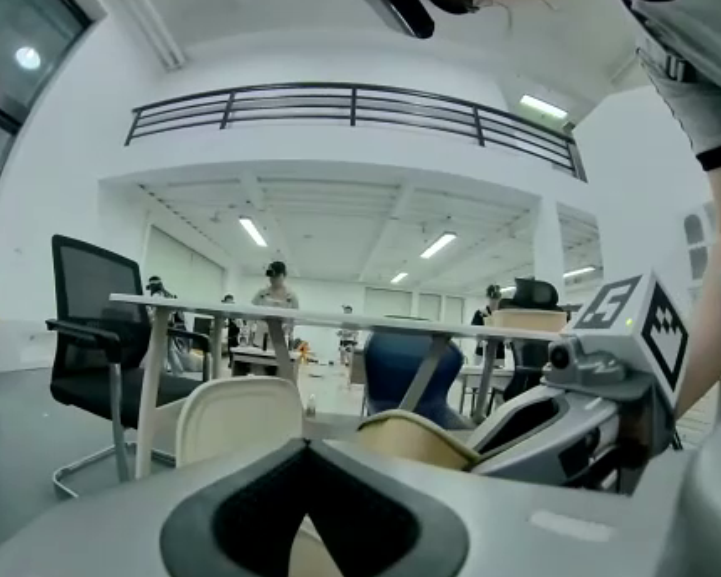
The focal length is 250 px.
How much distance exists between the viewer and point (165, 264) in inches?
145.82

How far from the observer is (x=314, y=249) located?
4.955m

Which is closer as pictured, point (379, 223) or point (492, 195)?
point (492, 195)

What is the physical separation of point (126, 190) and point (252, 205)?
1876mm

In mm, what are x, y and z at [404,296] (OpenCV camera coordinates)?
(979, 158, 5678)

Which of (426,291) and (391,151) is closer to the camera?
(391,151)

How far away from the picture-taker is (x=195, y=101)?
2526 millimetres

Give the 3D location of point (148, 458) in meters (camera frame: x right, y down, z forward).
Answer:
(-0.512, 0.420, 0.403)

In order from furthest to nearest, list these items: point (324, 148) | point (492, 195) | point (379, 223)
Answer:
point (379, 223), point (492, 195), point (324, 148)

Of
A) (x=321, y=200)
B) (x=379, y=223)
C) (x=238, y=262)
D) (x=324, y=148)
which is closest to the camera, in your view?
(x=324, y=148)

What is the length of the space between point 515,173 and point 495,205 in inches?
32.36

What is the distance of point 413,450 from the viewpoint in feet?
0.488

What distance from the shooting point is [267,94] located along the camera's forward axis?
263.8cm

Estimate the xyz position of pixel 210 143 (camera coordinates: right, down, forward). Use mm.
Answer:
(-1511, -1616, 2262)

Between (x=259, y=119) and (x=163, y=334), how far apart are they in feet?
9.861

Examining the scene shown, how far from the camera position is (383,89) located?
108.48 inches

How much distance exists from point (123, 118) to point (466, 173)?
4332 mm

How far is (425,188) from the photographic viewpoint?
3186 millimetres

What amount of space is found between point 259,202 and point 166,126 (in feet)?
5.331

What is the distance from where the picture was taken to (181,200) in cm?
331.3

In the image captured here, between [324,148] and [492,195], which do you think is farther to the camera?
[492,195]

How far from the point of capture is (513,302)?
1.531 m

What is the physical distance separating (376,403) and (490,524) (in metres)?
1.042
